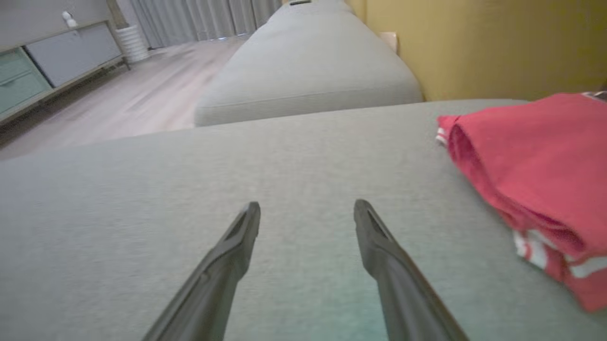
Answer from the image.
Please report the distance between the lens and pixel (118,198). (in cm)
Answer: Maybe 24.2 cm.
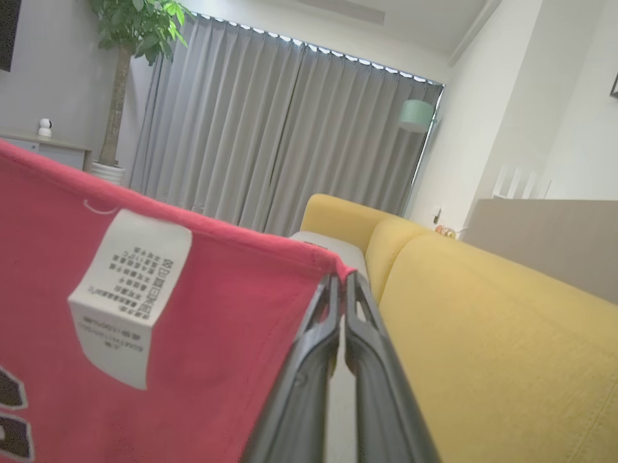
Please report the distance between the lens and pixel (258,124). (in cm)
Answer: Maybe 362.2 cm.
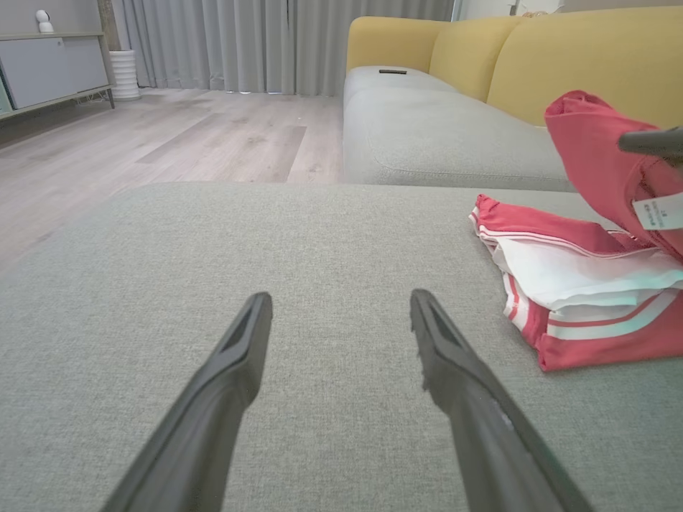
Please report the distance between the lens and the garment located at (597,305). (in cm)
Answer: Maybe 23.4 cm.
